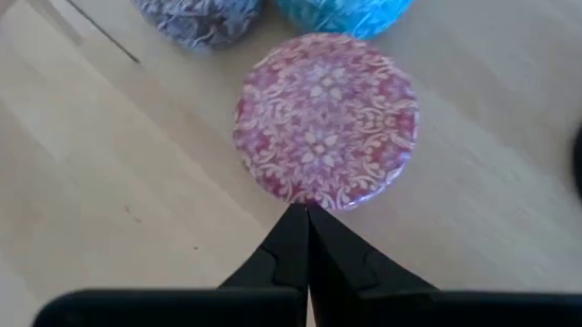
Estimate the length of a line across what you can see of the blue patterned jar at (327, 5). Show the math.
Physical span ≈ 5.1 cm
Edge pixels: (278, 5), (408, 5)
Apparent span = 408 - 278 = 130 px
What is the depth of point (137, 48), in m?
0.347
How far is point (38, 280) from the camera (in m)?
0.315
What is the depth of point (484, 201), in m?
0.135
